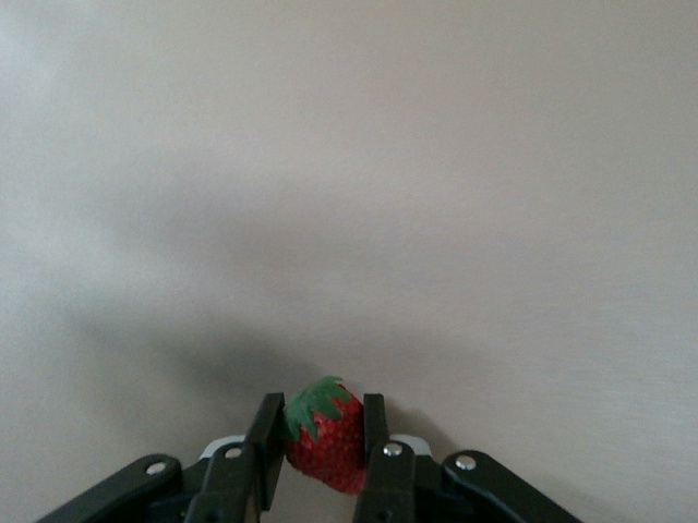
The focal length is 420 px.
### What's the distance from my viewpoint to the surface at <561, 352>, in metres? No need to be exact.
0.16

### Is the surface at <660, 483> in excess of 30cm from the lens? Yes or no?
No.

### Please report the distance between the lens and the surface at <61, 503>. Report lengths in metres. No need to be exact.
0.21

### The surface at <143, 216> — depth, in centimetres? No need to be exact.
25

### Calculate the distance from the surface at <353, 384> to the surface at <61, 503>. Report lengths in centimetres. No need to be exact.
17

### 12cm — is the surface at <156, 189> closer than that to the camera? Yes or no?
No.

